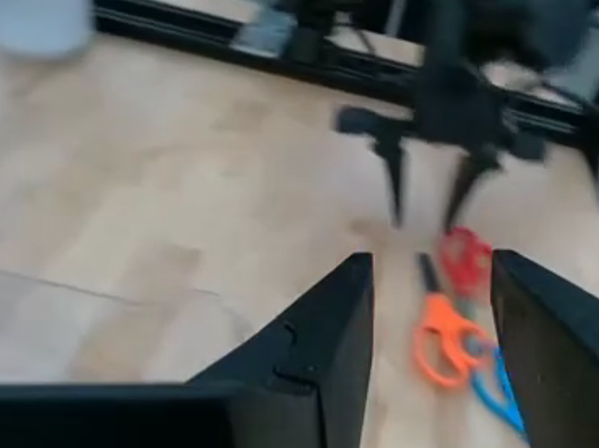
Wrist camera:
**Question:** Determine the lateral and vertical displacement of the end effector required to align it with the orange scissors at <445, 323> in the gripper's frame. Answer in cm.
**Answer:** It's 3.9 cm right and 18.7 cm down.

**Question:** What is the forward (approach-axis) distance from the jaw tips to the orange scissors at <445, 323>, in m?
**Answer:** Approximately 0.241 m.

